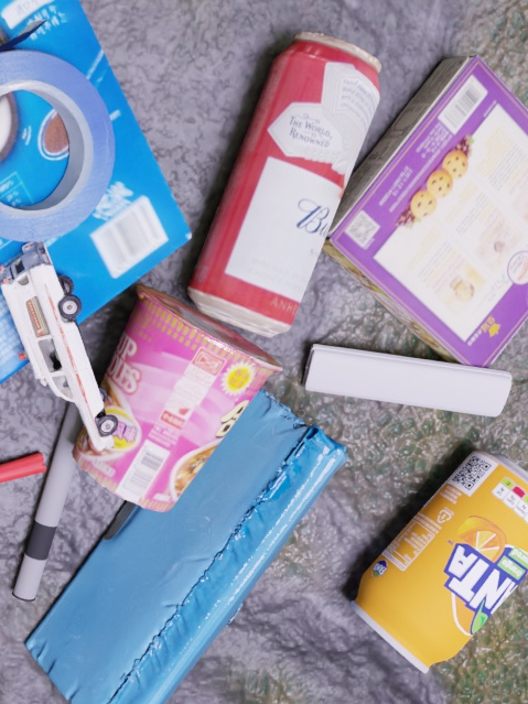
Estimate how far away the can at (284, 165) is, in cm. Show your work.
Opposite edges: (342, 40), (232, 325)
True span ≈ 18.1 cm
Span in pixels = √((342 − 232)² + (325 − 40)²) = 305 px
Focal length ≈ 1010 px
Distance = focal length × true span / span in pixels = 1010 × 18.1 / 305 = 59.9 cm
